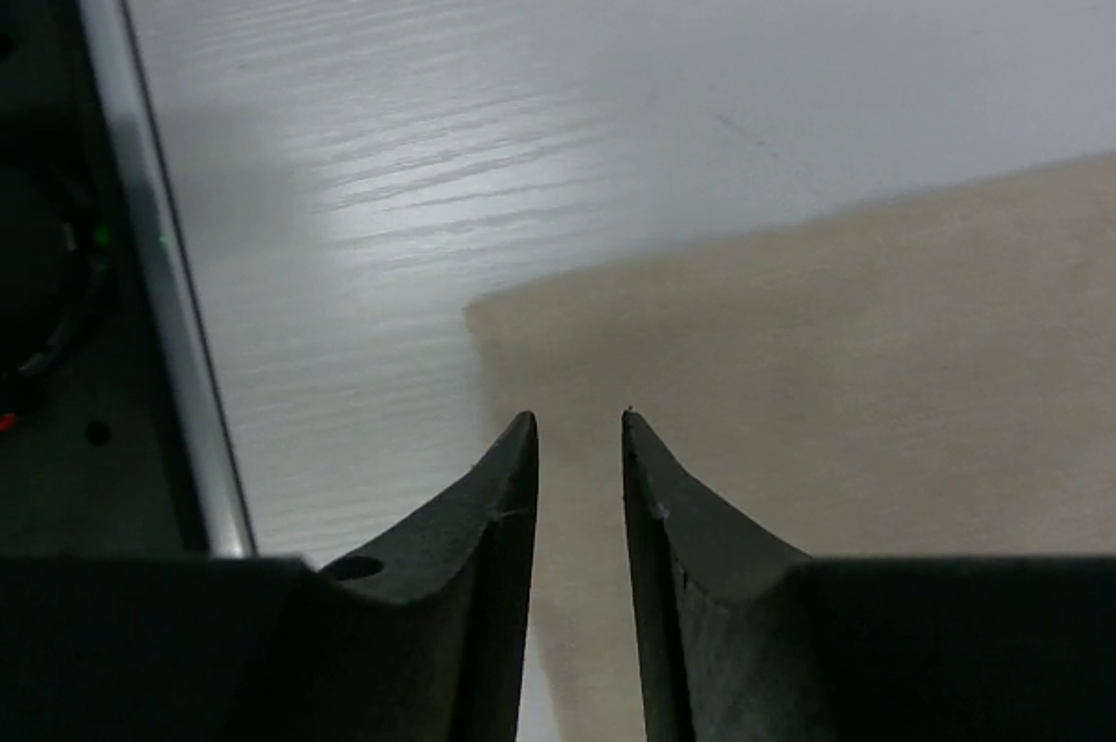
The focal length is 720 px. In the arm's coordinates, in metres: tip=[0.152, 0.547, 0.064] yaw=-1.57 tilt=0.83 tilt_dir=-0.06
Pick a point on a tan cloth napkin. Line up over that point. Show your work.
Tan cloth napkin: pixel (938, 371)
Where the gripper would land: (564, 385)
Error right in the image ~ 0.107 m
Error up in the image ~ 0.003 m
Image right, in the arm's axes = (cos(yaw), sin(yaw)) = (cos(-1.57), sin(-1.57)) = (0.001, -1.000)
Image up, in the arm's axes = (-sin(yaw), cos(yaw)) = (1.000, 0.001)
Move = error right * image right + error up * image up = 0.107 * (0.001, -1.000) + 0.003 * (1.000, 0.001) = (0.003, -0.107) m
Target = tip + move = (0.152, 0.547) + (0.003, -0.107) = (0.155, 0.440) m
Length of the move = sqrt(0.003**2 + (-0.107)**2) = 0.107 m
Already lined up (within 0.02 m)? 0.107 >= 0.02, so no
